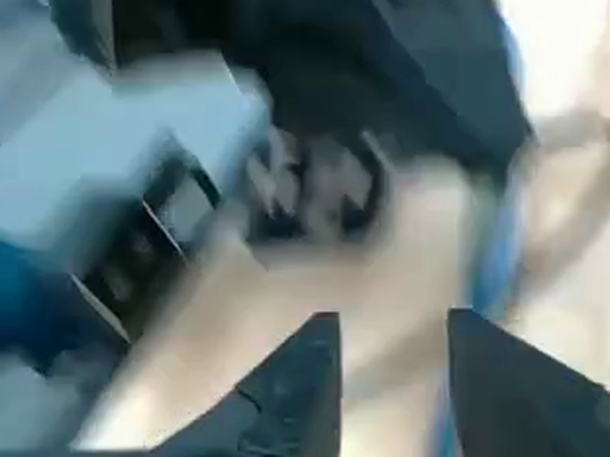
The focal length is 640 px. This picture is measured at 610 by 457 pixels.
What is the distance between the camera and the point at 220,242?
0.284m

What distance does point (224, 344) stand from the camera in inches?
9.68

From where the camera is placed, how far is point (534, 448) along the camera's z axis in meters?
0.070

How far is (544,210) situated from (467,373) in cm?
16.3

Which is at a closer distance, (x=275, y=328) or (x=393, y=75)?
(x=393, y=75)

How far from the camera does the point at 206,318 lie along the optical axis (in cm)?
25.7

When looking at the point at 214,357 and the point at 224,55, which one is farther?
the point at 214,357

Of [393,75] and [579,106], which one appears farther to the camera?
[579,106]

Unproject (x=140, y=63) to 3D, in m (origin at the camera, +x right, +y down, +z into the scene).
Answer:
(-0.047, -0.048, 0.185)

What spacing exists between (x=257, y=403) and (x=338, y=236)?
17.9 centimetres

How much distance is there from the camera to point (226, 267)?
10.70 inches

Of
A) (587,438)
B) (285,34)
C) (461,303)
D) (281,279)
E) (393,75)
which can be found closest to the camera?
(587,438)

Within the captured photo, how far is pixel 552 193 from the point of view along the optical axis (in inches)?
9.50

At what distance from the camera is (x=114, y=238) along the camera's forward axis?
0.782 ft

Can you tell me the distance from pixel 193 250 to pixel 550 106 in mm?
168

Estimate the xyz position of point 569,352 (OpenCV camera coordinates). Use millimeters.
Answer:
(84, 39, 198)

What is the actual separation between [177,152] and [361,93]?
135 mm

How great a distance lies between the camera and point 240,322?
0.820ft

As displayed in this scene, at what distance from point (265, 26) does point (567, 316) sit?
5.26 inches

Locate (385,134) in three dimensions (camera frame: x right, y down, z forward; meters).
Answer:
(0.021, -0.024, 0.161)

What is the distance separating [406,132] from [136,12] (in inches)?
3.34

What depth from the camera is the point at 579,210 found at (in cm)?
23.2

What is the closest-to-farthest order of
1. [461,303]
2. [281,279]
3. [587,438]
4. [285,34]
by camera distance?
1. [587,438]
2. [285,34]
3. [461,303]
4. [281,279]
